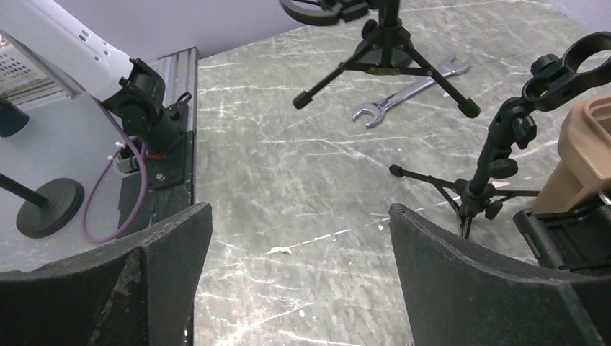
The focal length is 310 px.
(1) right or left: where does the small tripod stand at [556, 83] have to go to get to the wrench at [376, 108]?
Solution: left
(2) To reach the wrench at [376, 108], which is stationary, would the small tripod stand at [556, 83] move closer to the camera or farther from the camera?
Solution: farther
